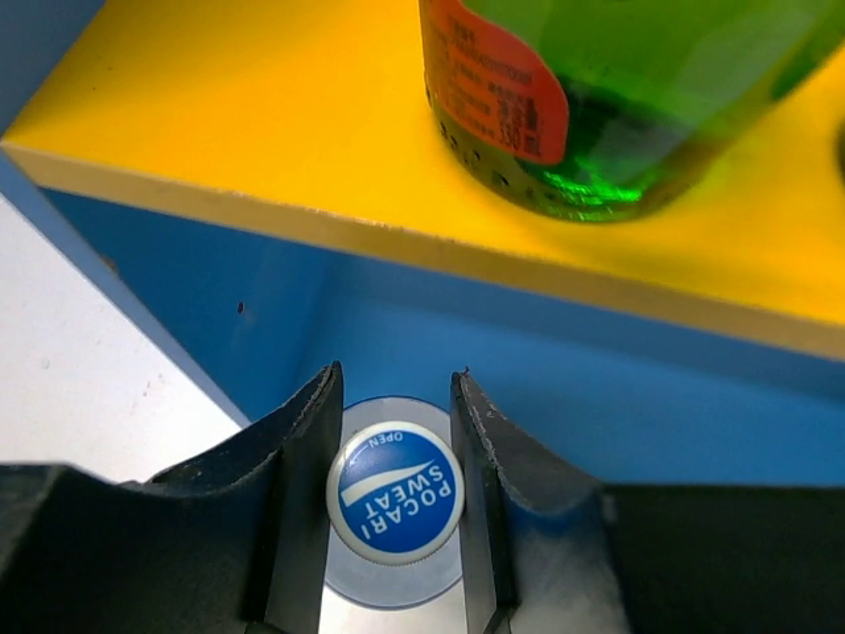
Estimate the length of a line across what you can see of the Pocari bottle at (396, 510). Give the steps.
True size: about 2.8 cm
Opposite edges: (396, 422), (396, 564)
Apparent size = 564 - 422 = 142 px
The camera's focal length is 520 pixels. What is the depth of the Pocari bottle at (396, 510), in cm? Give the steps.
Depth = focal length * true size / apparent size = 520 * 2.8 / 142 = 10.3 cm
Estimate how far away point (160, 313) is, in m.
0.17
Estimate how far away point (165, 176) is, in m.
0.10
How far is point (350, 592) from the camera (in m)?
0.14
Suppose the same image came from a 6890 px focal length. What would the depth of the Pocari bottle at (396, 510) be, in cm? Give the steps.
Depth = focal length * true size / apparent size = 6890 * 2.8 / 142 = 135.9 cm
